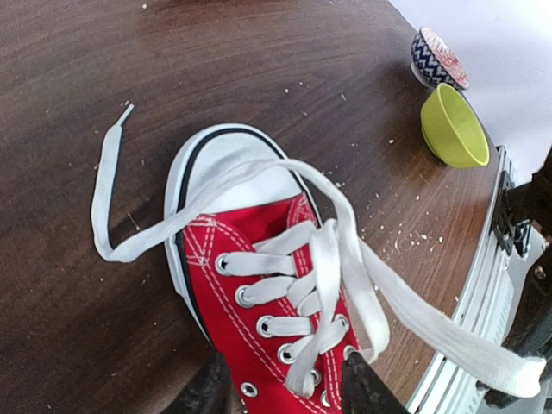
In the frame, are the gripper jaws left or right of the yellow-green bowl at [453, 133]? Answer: left
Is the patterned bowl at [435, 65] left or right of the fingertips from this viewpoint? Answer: right
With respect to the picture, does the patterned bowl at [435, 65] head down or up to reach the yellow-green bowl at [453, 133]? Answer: down
